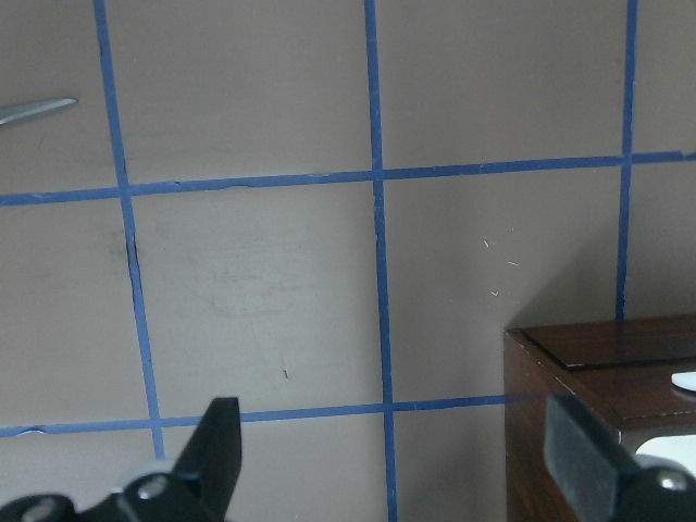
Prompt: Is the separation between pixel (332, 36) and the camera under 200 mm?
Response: no

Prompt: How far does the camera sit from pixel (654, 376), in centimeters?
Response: approx. 38.4 cm

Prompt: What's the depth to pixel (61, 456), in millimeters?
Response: approx. 512 mm

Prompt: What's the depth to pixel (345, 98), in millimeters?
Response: approx. 472 mm

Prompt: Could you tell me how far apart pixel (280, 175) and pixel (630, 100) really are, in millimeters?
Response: approx. 343 mm

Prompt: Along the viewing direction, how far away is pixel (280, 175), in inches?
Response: approx. 18.9 in

